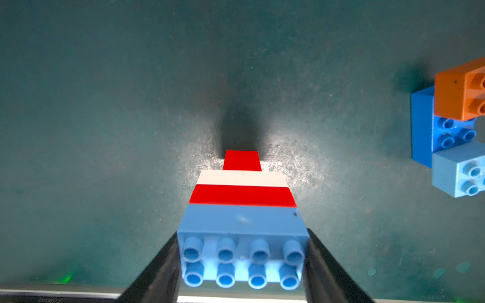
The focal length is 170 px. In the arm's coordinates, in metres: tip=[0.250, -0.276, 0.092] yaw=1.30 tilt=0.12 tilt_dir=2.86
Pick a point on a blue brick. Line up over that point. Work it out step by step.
Blue brick: at (438, 134)
Where the gripper would land: (240, 243)
Error right in the image ≈ 0.161 m
Error up in the image ≈ 0.042 m
Image right, in the arm's axes = (cos(yaw), sin(yaw)) = (cos(1.30), sin(1.30)) = (0.267, 0.964)
Image up, in the arm's axes = (-sin(yaw), cos(yaw)) = (-0.964, 0.267)
Move = error right * image right + error up * image up = 0.161 * (0.267, 0.964) + 0.042 * (-0.964, 0.267) = (0.002, 0.166) m
New position = tip + move = (0.250, -0.276) + (0.002, 0.166) = (0.252, -0.110) m
Length of the move = sqrt(0.002^2 + 0.166^2) = 0.166 m
Lined up before moving (within 0.02 m)? 0.166 >= 0.02, so no
